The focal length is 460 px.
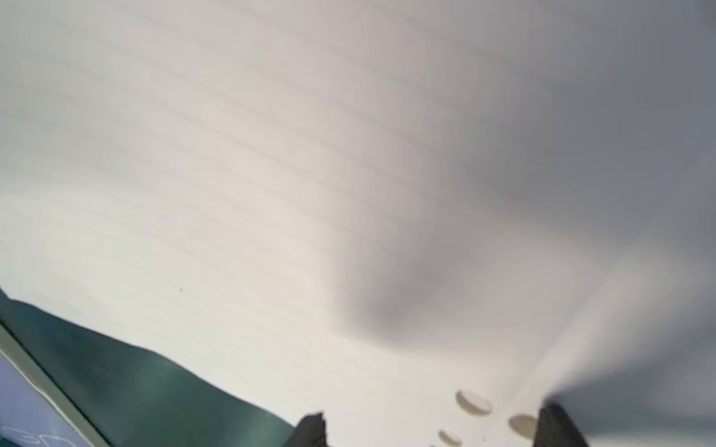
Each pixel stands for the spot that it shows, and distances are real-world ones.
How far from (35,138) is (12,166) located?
0.017 meters

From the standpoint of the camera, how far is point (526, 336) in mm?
78

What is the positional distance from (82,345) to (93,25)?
0.463 ft

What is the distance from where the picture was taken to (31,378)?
0.737ft

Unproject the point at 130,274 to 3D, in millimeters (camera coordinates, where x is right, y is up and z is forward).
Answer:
(-56, -12, 127)

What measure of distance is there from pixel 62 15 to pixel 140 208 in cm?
3.8

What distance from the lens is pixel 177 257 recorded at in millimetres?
110

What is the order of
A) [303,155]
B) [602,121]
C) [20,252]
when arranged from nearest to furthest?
1. [602,121]
2. [303,155]
3. [20,252]

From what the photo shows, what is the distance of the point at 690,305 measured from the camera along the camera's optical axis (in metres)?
0.060

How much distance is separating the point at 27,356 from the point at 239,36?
0.698 ft

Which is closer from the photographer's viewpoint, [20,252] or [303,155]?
[303,155]

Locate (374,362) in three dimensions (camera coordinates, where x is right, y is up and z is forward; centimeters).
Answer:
(0.4, -2.8, 10.4)

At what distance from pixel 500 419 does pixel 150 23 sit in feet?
0.305

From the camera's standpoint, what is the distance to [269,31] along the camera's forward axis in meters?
0.062

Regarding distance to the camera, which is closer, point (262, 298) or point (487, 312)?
point (487, 312)

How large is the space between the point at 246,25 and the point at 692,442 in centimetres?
9.6

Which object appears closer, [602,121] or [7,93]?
[602,121]

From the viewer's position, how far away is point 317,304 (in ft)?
0.323

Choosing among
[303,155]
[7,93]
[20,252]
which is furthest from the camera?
[20,252]

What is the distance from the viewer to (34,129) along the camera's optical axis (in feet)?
0.329

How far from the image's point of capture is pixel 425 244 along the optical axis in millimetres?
75

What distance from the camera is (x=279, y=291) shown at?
101mm

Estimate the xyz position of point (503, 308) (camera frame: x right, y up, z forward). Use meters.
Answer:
(0.025, -0.013, 0.076)
